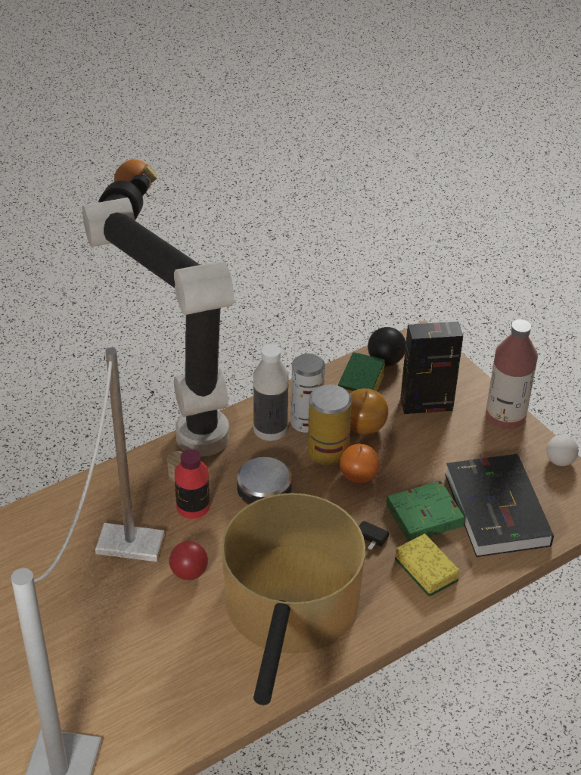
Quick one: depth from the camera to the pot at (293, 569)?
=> 1.97 m
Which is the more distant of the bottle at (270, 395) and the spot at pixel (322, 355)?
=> the spot at pixel (322, 355)
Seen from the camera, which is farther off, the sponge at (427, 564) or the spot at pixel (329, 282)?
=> the spot at pixel (329, 282)
